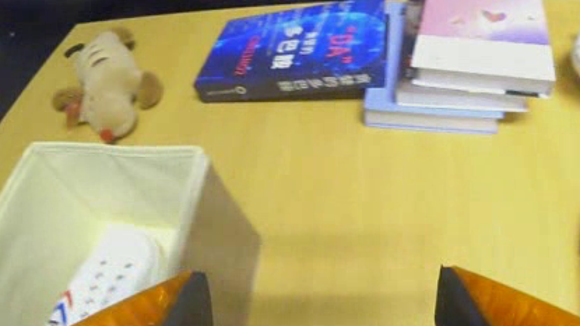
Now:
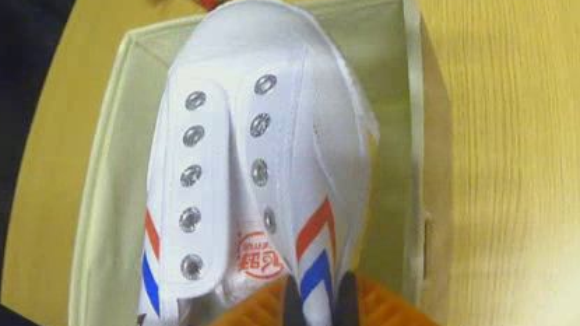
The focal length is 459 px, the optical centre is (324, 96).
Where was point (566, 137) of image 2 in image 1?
[346, 277]
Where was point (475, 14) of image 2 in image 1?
[298, 176]
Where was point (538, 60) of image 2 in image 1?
[338, 216]
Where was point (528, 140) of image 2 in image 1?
[314, 277]
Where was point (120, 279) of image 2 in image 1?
out of view
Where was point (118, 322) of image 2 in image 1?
out of view
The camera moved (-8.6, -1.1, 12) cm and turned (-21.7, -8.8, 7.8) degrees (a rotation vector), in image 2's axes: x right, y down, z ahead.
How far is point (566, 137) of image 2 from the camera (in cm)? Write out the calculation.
In image 1: (346, 277)
Lens distortion: too large to triangulate
Estimated depth ≈ 32.5 cm
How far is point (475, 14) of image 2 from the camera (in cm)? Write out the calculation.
In image 1: (298, 176)
Lens distortion: too large to triangulate
Estimated depth ≈ 39.8 cm
